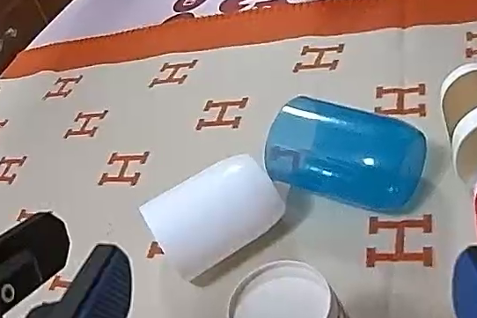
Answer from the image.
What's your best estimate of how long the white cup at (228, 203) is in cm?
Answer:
8.8 centimeters
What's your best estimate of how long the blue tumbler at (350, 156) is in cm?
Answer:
11.2 centimeters
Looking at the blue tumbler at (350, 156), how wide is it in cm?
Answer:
6.4 centimeters
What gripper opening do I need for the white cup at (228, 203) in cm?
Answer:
5.9 centimeters
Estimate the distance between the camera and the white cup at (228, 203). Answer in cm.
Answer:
36.1 centimeters
